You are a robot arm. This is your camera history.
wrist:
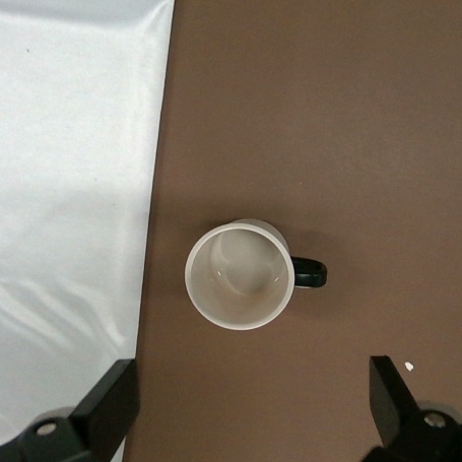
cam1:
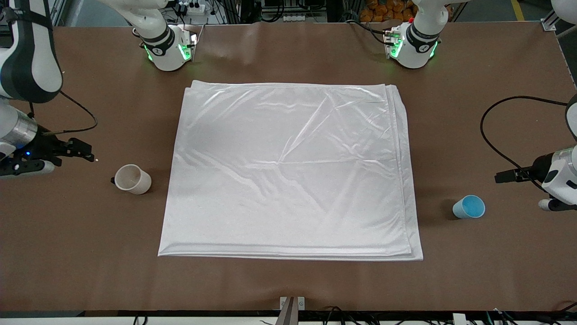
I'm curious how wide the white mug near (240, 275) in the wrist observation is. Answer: About 9.8cm.
